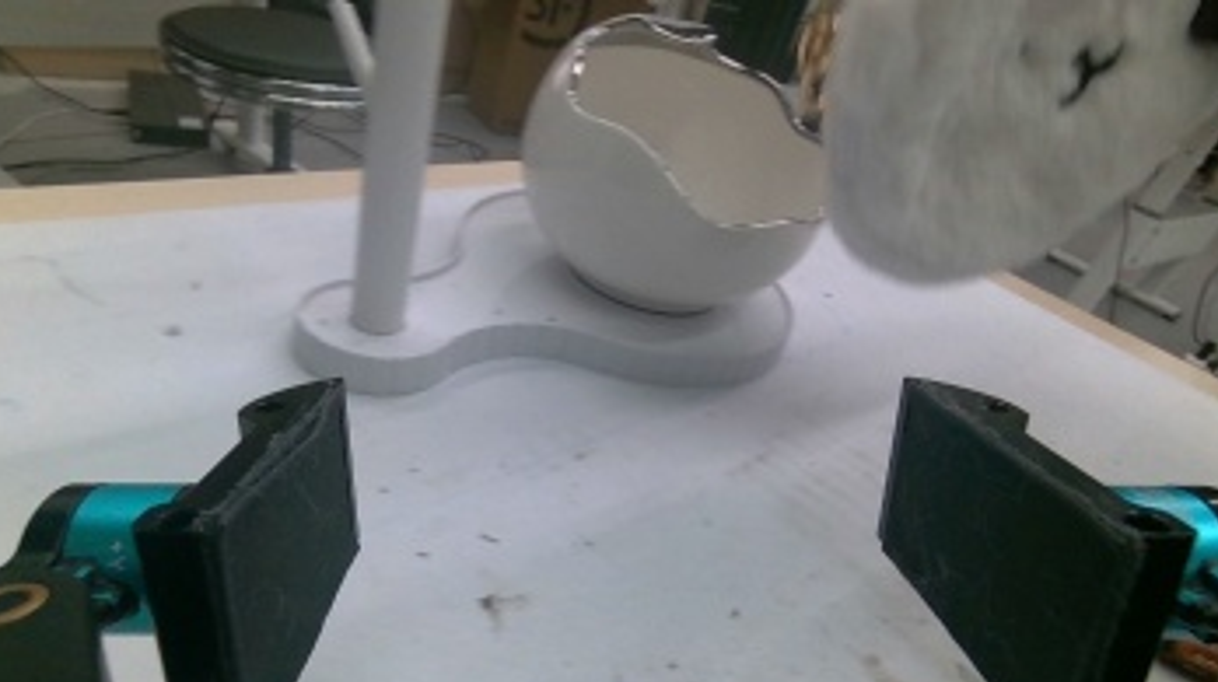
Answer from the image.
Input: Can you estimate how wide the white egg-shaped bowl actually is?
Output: About 125mm.
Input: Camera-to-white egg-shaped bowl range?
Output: About 275mm.
